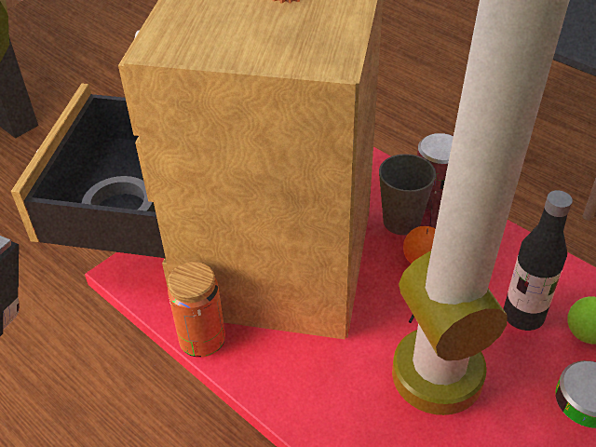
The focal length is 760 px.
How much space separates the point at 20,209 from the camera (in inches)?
40.24

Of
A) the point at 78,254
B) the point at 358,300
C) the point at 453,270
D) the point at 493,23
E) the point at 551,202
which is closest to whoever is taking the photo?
the point at 493,23

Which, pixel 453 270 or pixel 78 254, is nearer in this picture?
pixel 453 270

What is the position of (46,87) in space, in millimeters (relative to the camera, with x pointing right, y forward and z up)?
(-856, 2583, 464)

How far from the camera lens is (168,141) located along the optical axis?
0.871 meters

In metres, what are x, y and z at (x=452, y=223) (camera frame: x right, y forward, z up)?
(0.160, 0.791, 0.000)

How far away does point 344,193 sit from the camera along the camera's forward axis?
878 mm

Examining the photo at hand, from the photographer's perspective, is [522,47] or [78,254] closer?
[522,47]

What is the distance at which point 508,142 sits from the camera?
0.700 m

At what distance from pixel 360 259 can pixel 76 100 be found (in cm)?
49.2

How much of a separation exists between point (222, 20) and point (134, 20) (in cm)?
214.8

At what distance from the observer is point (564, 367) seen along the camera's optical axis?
103.9 cm

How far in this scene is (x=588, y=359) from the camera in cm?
104.7

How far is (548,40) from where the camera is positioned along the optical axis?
0.630 metres

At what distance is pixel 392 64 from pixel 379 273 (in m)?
1.611

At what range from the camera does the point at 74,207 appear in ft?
3.283

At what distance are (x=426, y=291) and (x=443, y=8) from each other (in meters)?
2.225

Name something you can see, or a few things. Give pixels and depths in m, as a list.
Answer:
- jar (196, 309): 0.981 m
- cup (405, 203): 1.157 m
